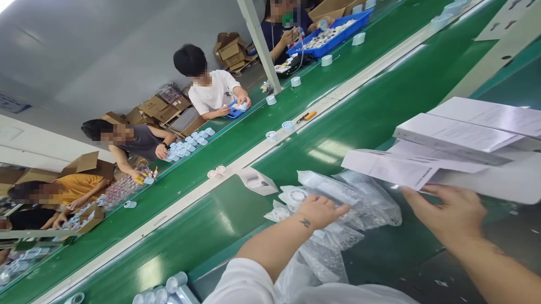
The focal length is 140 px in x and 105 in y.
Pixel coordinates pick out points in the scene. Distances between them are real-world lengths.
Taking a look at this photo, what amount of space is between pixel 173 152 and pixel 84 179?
3.713 ft

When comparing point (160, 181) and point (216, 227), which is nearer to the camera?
point (216, 227)

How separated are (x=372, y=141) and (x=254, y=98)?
792mm

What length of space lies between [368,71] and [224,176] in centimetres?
106.7

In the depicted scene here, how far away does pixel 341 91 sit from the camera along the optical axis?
934 mm

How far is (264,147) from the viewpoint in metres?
0.781

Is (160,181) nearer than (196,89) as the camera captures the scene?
Yes

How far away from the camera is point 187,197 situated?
0.708 m

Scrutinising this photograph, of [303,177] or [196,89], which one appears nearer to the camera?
[303,177]

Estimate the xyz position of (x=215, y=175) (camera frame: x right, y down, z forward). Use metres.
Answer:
(-0.282, 0.160, 0.700)

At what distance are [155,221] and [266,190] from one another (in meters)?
0.706

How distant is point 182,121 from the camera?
5.812 feet

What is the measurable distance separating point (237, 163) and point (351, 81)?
0.836 metres

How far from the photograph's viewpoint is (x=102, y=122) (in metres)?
0.702

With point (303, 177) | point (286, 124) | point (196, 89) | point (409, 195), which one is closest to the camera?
point (409, 195)

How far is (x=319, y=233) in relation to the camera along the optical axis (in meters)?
0.503

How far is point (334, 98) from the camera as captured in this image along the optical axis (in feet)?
2.985

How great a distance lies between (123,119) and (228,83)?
3.242 m

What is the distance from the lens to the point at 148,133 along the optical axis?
1019mm

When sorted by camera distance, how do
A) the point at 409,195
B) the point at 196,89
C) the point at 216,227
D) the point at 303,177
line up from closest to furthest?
1. the point at 409,195
2. the point at 303,177
3. the point at 216,227
4. the point at 196,89

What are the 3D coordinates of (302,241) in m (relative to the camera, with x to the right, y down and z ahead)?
(0.065, 0.261, 0.352)

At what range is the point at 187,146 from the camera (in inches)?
35.95

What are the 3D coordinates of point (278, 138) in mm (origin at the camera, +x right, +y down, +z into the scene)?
(29, -93, 808)
